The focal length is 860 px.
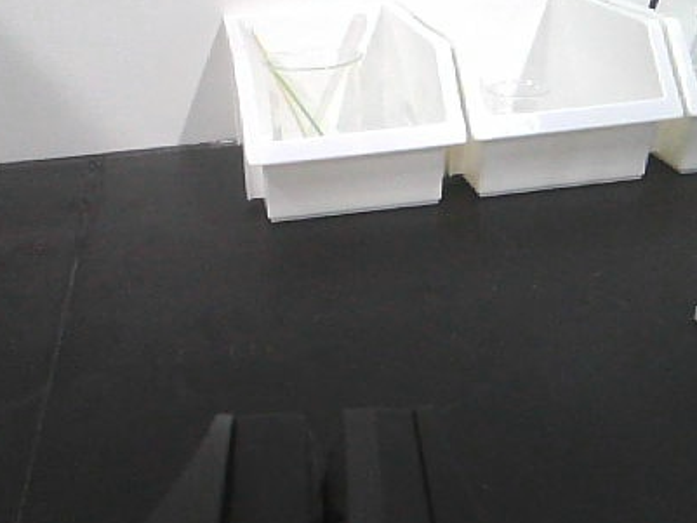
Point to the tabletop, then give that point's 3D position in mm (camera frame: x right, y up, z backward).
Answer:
(46,370), at (-167, -60, -469)

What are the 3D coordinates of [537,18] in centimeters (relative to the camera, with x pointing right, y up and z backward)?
(17.5, 22.6, -80.6)

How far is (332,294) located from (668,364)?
195 millimetres

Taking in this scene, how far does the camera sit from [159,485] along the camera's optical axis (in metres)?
0.381

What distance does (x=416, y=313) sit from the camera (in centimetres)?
50.6

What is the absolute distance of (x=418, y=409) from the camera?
423 millimetres

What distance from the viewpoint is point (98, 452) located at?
1.325 ft

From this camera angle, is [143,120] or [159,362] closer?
[159,362]

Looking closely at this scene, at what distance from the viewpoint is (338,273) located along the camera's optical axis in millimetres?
558

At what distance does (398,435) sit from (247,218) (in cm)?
55.1

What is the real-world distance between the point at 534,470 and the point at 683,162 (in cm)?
38.0

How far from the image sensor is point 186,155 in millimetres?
787

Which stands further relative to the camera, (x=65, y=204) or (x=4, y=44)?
(x=4, y=44)

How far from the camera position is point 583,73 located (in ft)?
2.446

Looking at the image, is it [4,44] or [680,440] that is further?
[4,44]

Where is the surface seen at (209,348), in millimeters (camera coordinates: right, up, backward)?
(-79, -49, -483)

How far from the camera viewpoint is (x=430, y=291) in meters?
0.530

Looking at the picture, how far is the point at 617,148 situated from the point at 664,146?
2.35 inches
